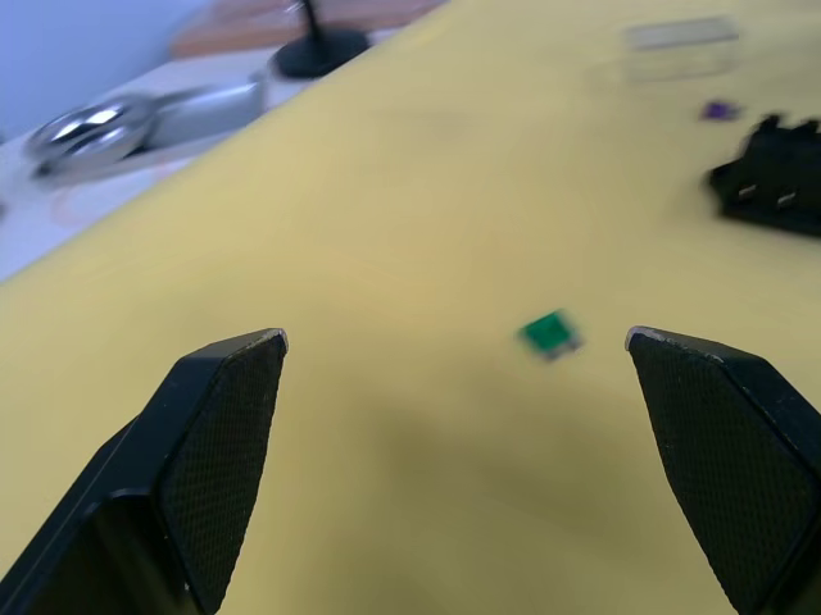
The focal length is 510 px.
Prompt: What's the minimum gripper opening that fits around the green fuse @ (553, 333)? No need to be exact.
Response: About 0.02 metres.

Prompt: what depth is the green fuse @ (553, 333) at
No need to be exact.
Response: About 0.20 metres.

